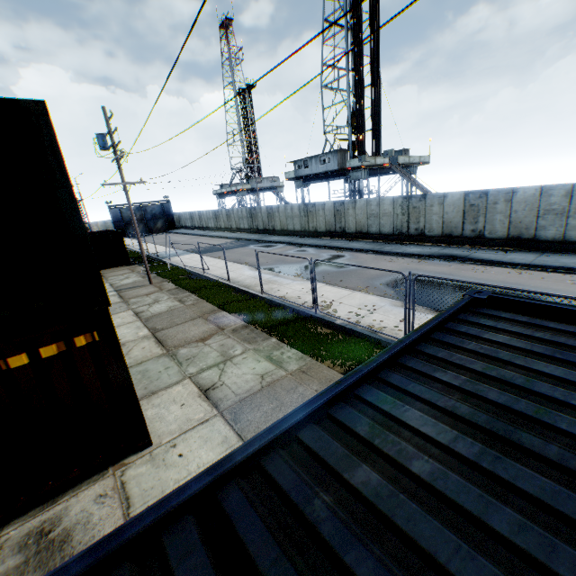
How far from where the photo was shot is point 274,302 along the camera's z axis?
12914 mm

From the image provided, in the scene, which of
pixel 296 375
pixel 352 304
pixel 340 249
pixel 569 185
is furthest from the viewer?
pixel 340 249

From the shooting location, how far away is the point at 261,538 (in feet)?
4.51

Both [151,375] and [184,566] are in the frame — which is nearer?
[184,566]

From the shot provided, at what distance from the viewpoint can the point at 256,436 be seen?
72.0 inches

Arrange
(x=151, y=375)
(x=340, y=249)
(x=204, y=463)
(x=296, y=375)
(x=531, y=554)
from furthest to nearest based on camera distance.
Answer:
(x=340, y=249)
(x=151, y=375)
(x=296, y=375)
(x=204, y=463)
(x=531, y=554)

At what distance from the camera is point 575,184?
14.0 metres

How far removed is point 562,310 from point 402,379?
6.86ft

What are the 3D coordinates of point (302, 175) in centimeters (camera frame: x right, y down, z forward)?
(172, -1310, 3341)

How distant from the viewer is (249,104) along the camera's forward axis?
5631 centimetres

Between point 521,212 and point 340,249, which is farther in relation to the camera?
point 340,249

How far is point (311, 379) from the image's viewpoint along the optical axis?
7207 millimetres

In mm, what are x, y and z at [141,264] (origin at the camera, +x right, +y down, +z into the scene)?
(-13552, -2210, 26688)

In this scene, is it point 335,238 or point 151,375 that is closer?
point 151,375

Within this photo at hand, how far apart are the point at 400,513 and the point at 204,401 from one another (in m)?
6.20

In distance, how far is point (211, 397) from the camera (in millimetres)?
6973

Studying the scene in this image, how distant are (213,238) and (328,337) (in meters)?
33.2

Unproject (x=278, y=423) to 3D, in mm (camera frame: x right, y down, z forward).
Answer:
(-63, 897, 1908)

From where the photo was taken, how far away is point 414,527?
135 cm

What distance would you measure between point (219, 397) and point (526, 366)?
6.17 metres

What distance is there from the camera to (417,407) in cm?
208

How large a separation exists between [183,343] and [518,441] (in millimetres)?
9623

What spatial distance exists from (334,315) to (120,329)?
8.60m
